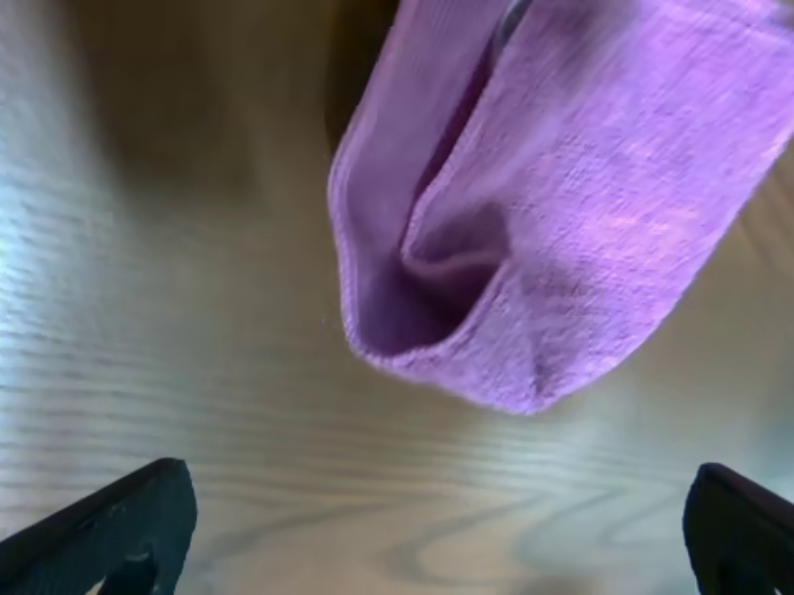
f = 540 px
Measured in the wrist cam image, the purple cloth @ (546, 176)'s vertical distance from the end effector's aim line is 3.3 cm up.
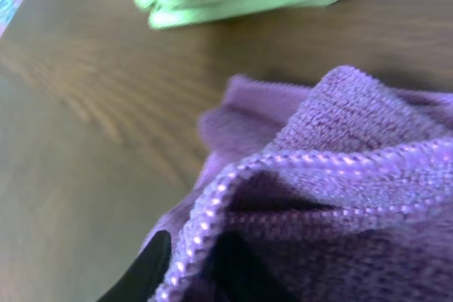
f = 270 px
Measured in the wrist cam image, the purple cloth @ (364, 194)'s vertical distance from the end effector's aim line is 2.2 cm up.
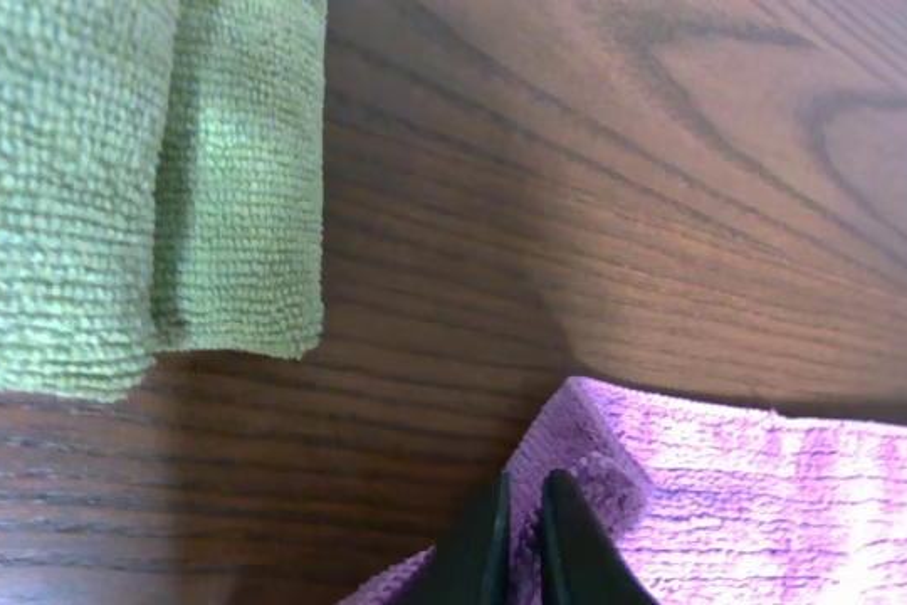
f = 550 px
Measured in the wrist cam image, the green cloth @ (153, 94)'s vertical distance from the end effector's aim line is 6.6 cm up.
